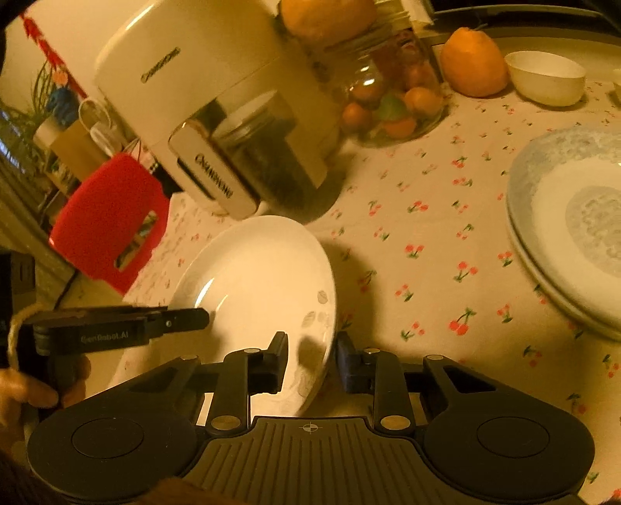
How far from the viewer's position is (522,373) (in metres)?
0.114

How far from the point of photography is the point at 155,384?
72mm

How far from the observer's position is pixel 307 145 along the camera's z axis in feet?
0.794

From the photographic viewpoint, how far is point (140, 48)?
7.44 inches

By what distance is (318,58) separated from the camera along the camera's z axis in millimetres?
270

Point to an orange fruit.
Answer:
(474, 62)

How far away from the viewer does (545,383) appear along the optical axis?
10.3 centimetres

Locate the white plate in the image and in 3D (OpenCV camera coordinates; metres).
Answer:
[256, 288], at (-0.037, 0.014, 0.198)

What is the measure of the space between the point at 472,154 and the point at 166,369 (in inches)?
10.98

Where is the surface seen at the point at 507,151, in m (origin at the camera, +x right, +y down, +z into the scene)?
(0.183, -0.109, 0.208)

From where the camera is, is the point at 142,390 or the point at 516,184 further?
the point at 516,184

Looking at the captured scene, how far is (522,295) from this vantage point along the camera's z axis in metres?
0.138

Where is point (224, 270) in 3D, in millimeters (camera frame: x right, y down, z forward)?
(-66, 1, 215)

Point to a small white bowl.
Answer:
(547, 78)

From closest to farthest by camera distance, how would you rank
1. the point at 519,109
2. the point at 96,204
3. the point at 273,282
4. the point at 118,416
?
the point at 118,416 → the point at 273,282 → the point at 519,109 → the point at 96,204

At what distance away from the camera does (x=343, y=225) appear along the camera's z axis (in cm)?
25.1

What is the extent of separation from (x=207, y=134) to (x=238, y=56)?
0.309ft

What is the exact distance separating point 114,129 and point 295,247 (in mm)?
1282

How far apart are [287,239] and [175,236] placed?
0.481 m

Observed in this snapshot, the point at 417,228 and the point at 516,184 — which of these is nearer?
the point at 516,184
